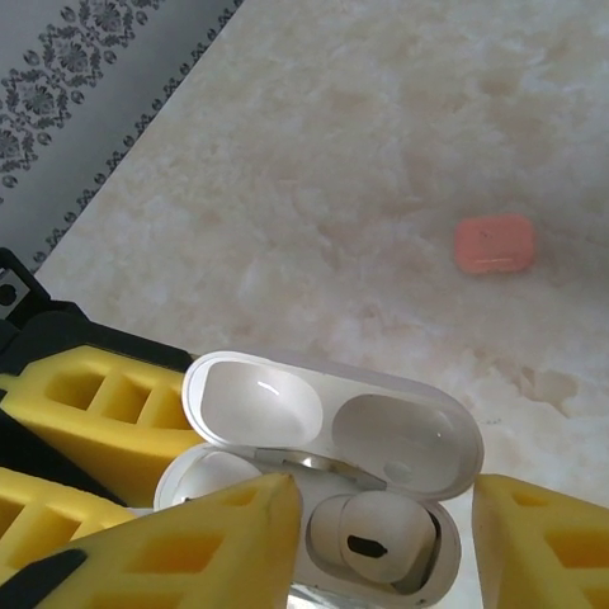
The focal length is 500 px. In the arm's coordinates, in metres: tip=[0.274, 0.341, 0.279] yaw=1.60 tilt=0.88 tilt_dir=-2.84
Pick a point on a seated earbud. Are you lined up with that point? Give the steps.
Seated earbud: at (371, 534)
Where the gripper would land if lowered vertically: (384, 498)
Gap right in the image ≈ -0.002 m
Gap up in the image ≈ -0.006 m
Image right, in the arm's axes = (cos(yaw), sin(yaw)) = (cos(1.60), sin(1.60)) = (-0.029, 1.000)
Image up, in the arm's axes = (-sin(yaw), cos(yaw)) = (-1.000, -0.029)
Move = gap right × image right + gap up × image up = -0.002 × (-0.029, 1.000) + (-0.006) × (-1.000, -0.029) = (0.006, -0.002) m
Target = tip + move = (0.274, 0.341) + (0.006, -0.002) = (0.280, 0.339) m
Distance to move = √(0.006² + (-0.002)²) = 0.006 m
Lined up (within 0.02 m)? 0.006 < 0.02, so yes
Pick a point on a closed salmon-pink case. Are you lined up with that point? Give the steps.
Closed salmon-pink case: at (494, 245)
Where the gripper would land if lowered vertically: (384, 498)
Gap right in the image ≈ 0.011 m
Gap up in the image ≈ 0.182 m
Image right, in the arm's axes = (cos(yaw), sin(yaw)) = (cos(1.60), sin(1.60)) = (-0.029, 1.000)
Image up, in the arm's axes = (-sin(yaw), cos(yaw)) = (-1.000, -0.029)
Move = gap right × image right + gap up × image up = 0.011 × (-0.029, 1.000) + 0.182 × (-1.000, -0.029) = (-0.182, 0.006) m
Target = tip + move = (0.274, 0.341) + (-0.182, 0.006) = (0.092, 0.347) m
Distance to move = √((-0.182)² + 0.006²) = 0.182 m
Lined up (within 0.02 m)? 0.182 ≥ 0.02, so no
